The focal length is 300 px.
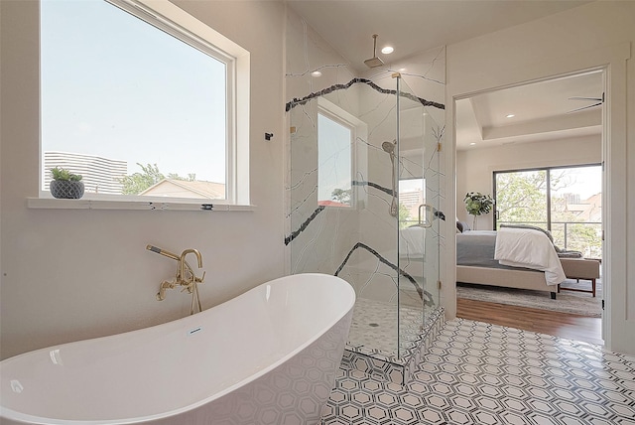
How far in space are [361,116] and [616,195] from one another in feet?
7.06

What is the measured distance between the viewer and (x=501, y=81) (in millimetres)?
2635

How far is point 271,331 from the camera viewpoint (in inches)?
69.2

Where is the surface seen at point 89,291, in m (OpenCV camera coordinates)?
(-0.99, 0.34, 1.28)

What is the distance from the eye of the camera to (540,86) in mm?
3834

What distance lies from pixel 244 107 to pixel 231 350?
1548 millimetres

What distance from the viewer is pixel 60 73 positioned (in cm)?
133

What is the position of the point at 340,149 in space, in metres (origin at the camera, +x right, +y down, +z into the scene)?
(0.23, -0.61, 2.88)

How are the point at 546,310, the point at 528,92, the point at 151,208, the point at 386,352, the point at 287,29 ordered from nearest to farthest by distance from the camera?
the point at 151,208, the point at 386,352, the point at 287,29, the point at 546,310, the point at 528,92

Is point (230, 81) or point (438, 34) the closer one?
point (230, 81)

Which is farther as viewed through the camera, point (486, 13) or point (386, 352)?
point (486, 13)

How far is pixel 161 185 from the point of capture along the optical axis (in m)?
1.71

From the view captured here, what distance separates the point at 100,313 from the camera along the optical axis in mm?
1320

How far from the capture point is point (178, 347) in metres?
1.34

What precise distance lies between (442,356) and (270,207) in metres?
1.64

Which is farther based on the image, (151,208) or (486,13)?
(486,13)

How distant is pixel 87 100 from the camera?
1416 mm

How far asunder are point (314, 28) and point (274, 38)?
58 centimetres

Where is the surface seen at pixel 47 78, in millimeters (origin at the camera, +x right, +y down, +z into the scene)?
(-1182, -584, 1295)

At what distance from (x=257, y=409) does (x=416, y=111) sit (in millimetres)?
2618

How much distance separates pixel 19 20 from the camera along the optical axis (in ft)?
3.66

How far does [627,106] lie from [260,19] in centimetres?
276

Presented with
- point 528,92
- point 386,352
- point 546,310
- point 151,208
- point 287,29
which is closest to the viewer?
point 151,208
